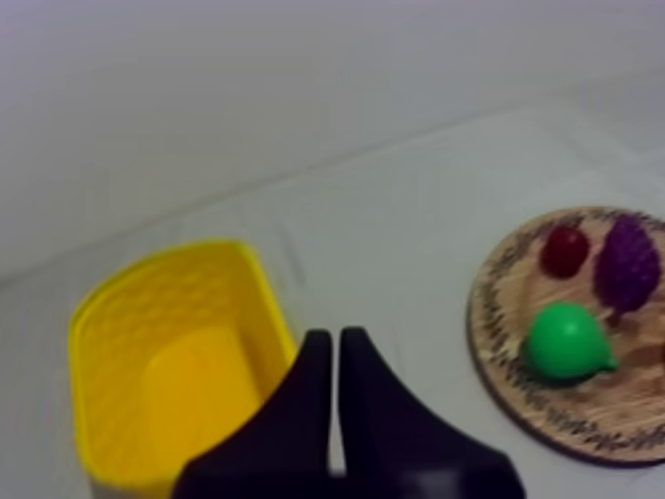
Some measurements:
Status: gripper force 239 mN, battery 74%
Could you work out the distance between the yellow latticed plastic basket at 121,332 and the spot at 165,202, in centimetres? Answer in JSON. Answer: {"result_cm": 27.1}
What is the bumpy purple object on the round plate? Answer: A toy bunch of grapes
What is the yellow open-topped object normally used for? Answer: Holding or storing things
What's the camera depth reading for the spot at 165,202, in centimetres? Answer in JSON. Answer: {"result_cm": 71.3}
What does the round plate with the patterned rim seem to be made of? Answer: Wood
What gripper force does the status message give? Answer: 239 mN
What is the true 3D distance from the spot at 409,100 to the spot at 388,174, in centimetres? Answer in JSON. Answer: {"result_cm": 12.2}
